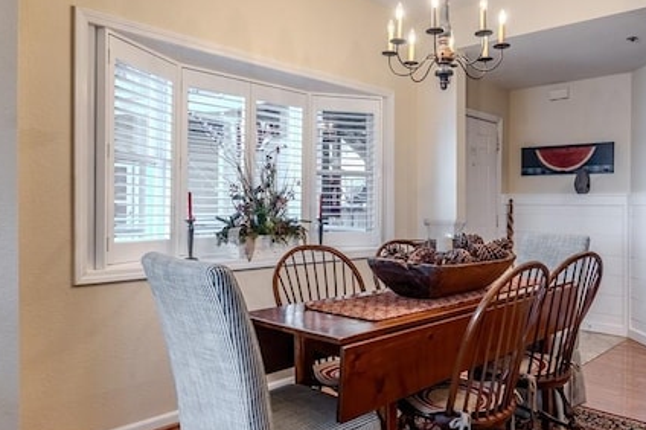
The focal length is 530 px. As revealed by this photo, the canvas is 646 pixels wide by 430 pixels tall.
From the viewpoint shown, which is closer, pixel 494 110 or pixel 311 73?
pixel 311 73

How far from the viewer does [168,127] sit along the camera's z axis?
9.96 ft

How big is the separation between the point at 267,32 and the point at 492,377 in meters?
2.49

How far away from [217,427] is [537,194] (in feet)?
15.1

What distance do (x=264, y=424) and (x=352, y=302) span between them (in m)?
0.73

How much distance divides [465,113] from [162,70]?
262 cm

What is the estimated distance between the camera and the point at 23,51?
240 cm

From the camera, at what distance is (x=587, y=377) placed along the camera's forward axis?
3.61 meters

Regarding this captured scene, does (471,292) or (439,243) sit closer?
(471,292)

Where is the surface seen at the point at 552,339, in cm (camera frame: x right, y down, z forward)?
(103, 56, 232)

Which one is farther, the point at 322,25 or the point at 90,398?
the point at 322,25

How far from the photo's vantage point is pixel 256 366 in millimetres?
1422

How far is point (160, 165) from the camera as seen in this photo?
2.98m

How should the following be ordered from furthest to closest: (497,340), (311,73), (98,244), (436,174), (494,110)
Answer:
(494,110), (436,174), (311,73), (98,244), (497,340)

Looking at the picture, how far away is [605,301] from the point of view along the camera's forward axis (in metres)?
4.86

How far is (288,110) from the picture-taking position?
145 inches

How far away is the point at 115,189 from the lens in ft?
9.02

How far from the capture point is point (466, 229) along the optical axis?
16.5 feet

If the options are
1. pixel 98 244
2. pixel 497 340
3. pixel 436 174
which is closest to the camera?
pixel 497 340

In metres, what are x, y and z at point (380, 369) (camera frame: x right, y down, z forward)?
(0.17, 0.47, 1.60)

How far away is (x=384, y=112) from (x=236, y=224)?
1.58 meters

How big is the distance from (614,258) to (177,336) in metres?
4.48

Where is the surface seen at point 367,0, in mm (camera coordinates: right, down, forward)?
(344, -1612, 3975)
